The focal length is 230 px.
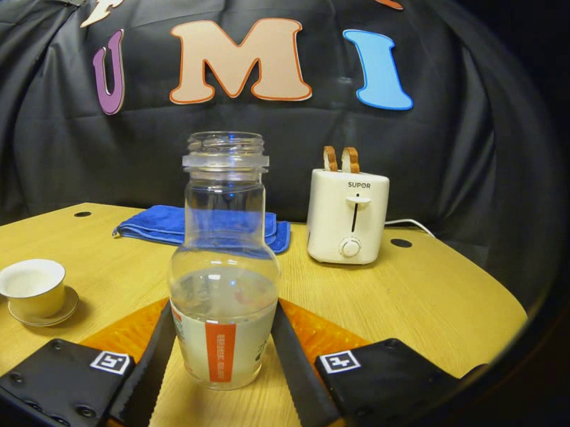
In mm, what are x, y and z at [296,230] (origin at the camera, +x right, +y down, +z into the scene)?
(28, 45, 520)

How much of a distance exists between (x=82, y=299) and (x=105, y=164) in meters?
0.554

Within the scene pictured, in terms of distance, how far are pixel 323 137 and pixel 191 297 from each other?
49.3cm

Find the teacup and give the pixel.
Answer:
(30, 287)

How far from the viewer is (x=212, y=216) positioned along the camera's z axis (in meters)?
0.085

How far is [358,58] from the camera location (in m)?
0.417

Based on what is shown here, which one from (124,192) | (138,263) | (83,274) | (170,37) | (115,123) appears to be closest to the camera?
(83,274)

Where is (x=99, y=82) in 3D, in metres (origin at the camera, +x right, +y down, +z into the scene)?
(-0.539, -0.470, 0.411)

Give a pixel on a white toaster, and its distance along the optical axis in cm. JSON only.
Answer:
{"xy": [347, 225], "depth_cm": 33.3}

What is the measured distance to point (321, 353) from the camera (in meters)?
0.083

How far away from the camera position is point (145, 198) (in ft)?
1.855

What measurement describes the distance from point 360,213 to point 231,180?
276 mm

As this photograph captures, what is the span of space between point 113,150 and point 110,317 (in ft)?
1.911

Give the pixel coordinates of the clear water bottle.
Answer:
(224, 275)

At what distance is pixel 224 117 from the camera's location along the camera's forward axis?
48.1cm

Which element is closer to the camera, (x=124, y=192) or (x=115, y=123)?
(x=115, y=123)

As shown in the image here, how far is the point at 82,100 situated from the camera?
16.83 inches

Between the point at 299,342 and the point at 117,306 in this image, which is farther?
the point at 117,306

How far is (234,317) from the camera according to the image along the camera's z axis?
0.085 meters

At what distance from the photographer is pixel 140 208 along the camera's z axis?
0.579m
